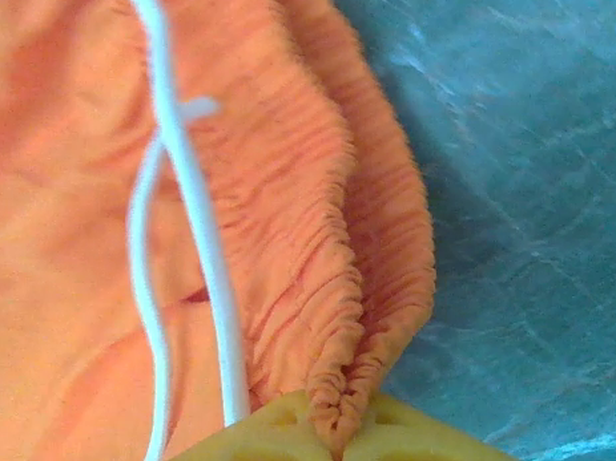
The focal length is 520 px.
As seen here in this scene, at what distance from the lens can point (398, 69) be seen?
0.128 metres

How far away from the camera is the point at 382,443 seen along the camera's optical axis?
7.2cm

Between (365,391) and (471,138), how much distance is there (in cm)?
6.9

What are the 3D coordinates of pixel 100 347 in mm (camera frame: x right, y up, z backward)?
(-67, -38, -172)

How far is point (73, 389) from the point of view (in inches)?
7.04

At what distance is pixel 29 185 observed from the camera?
0.569 ft

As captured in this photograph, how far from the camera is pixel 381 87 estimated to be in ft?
0.428

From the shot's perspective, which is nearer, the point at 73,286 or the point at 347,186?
the point at 347,186

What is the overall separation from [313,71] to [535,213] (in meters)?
0.064

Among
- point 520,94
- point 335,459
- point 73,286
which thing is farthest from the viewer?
point 73,286

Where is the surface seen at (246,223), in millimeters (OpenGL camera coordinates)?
(-16, 2, -139)

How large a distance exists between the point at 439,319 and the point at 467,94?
57 mm

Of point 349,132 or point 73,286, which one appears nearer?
point 349,132

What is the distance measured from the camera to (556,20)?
109 mm

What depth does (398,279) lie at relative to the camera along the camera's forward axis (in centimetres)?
11.4

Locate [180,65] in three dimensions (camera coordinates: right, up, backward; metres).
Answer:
(-0.034, 0.045, -0.143)

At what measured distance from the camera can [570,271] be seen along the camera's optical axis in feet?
0.386

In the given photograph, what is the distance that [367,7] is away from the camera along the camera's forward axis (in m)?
0.128

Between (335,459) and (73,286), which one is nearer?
(335,459)

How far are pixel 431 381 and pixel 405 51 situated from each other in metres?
0.087

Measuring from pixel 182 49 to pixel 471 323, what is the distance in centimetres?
10.5

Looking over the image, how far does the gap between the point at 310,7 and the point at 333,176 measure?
45mm

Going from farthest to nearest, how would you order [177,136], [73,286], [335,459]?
[73,286], [177,136], [335,459]
